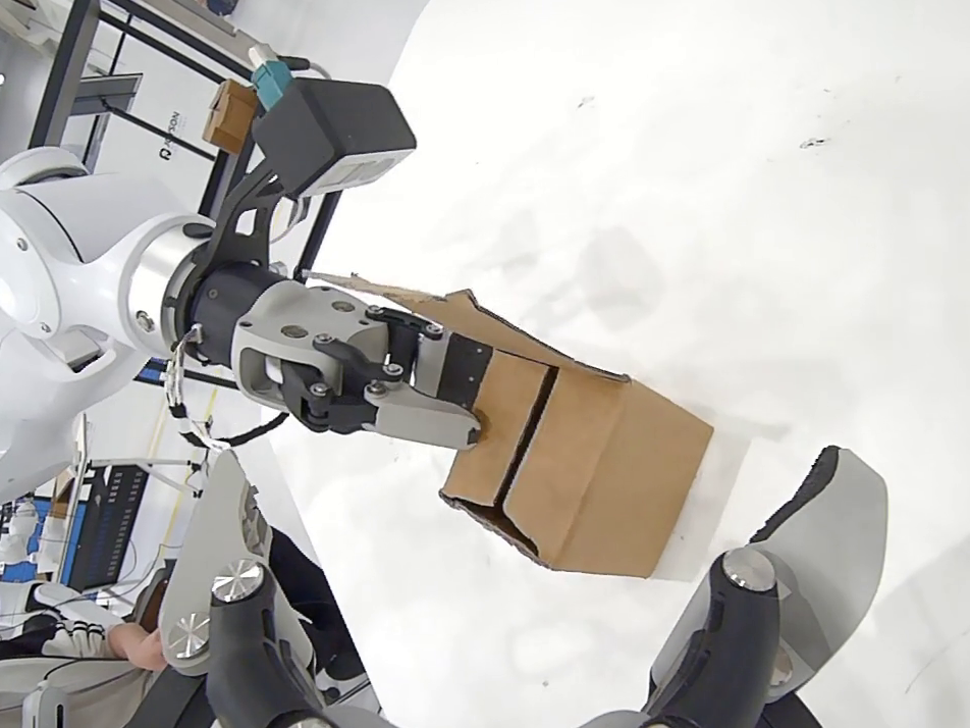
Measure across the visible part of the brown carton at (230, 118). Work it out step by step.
True size: about 15.6 cm
Endpoints: (220, 148), (242, 84)
Size in the image = sqrt((242 - 220)^2 + (148 - 84)^2) = 68 px
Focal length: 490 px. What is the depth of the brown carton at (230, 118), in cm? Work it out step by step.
Depth = focal length * true size / size in the image = 490 * 15.6 / 68 = 112.4 cm
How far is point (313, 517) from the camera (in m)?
0.53
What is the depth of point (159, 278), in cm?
22.8
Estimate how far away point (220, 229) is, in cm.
23.3
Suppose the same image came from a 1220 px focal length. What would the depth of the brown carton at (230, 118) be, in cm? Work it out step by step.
Depth = focal length * true size / size in the image = 1220 * 15.6 / 68 = 279.9 cm
